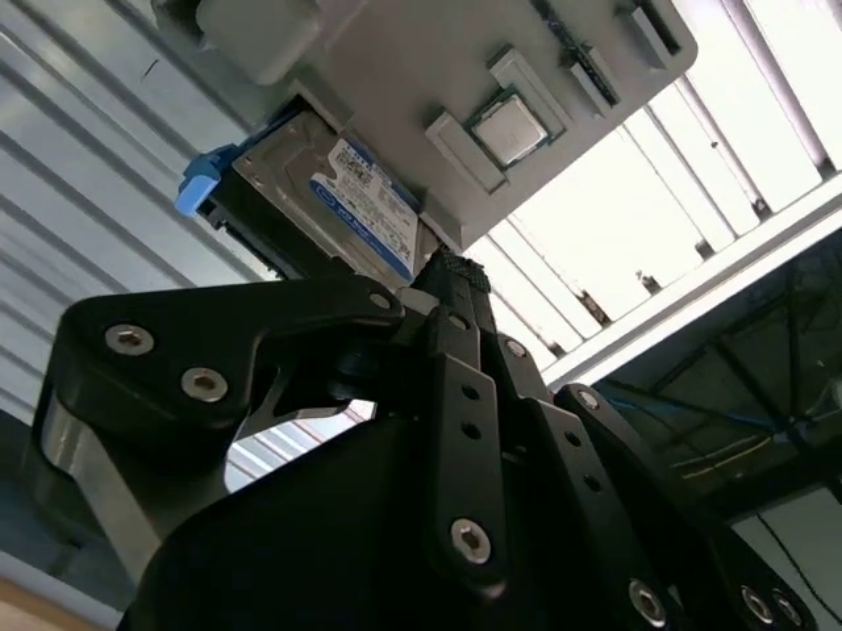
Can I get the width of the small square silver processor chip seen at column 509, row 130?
Roughly 3.0 centimeters
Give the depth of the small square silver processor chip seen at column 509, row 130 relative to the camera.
Roughly 29.2 centimeters
